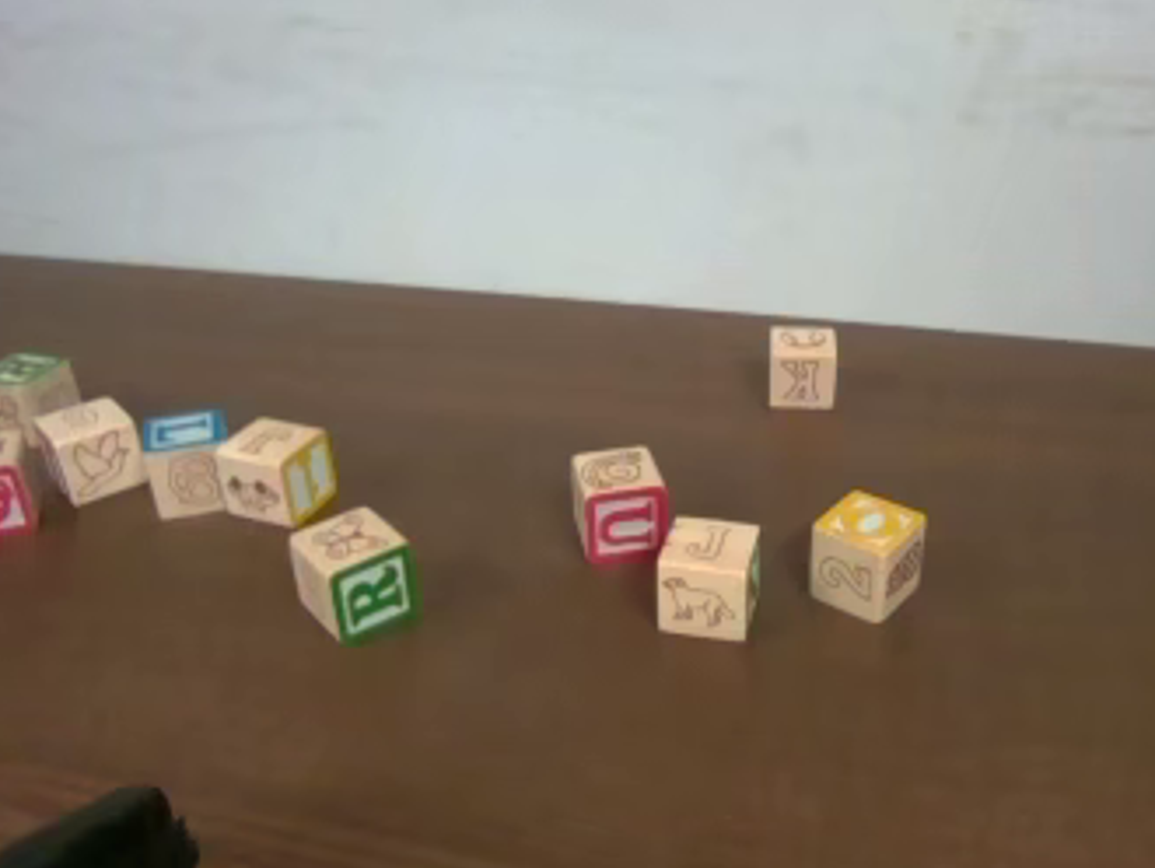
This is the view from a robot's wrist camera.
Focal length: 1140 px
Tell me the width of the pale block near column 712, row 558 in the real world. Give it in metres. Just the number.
0.034
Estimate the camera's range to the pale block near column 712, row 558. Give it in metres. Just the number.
0.377
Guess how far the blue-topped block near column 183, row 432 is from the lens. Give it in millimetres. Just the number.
446
